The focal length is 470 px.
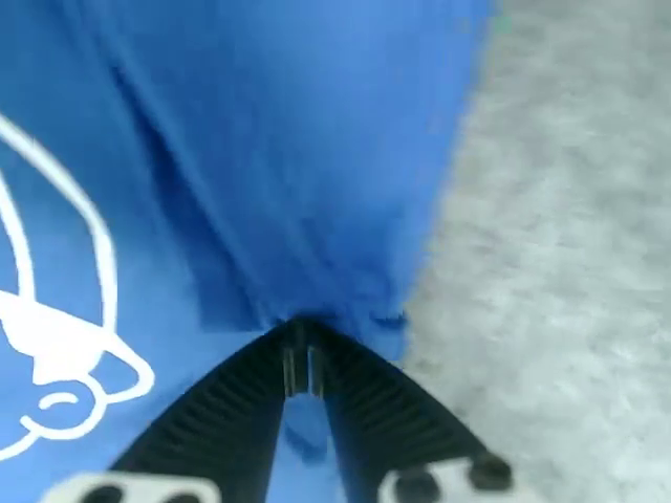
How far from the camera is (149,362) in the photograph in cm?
13.5

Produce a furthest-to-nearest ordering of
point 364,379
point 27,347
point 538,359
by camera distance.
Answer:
point 538,359 > point 27,347 > point 364,379

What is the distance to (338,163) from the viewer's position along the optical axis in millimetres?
118

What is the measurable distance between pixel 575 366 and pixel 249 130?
131 mm

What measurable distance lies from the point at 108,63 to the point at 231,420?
0.262ft

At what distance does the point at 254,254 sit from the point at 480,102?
0.228 ft

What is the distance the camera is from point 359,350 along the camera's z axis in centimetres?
11.9

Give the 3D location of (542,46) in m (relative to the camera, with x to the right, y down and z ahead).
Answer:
(0.050, -0.049, 0.113)

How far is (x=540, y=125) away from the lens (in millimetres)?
121

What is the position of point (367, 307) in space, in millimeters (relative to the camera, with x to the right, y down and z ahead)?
(10, 16, 134)

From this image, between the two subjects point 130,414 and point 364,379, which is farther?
point 130,414

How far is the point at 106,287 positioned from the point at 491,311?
0.365 ft

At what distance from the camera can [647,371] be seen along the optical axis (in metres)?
0.164

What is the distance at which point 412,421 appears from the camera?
0.093 m

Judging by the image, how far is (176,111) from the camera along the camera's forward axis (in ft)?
0.358

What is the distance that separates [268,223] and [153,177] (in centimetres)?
3.0

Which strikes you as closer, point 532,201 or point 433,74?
point 433,74

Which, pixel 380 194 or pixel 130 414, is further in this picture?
pixel 130 414

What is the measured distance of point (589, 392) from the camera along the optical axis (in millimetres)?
166

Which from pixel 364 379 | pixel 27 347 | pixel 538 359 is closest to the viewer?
pixel 364 379

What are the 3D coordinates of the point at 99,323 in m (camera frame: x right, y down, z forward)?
(-0.063, 0.019, 0.128)

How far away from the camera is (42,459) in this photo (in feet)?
0.471

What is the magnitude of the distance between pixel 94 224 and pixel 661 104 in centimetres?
14.6
